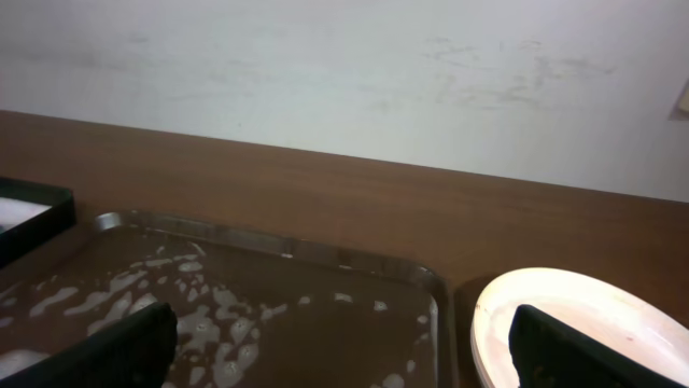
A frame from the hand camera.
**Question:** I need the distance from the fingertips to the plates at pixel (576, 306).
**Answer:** ~317 mm

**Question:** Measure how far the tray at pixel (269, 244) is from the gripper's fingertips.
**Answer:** ~312 mm

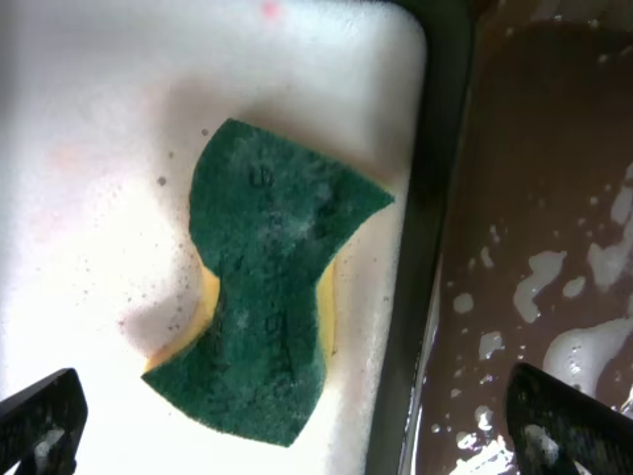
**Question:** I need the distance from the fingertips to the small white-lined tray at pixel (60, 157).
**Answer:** ~142 mm

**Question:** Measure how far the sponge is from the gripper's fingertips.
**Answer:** ~73 mm

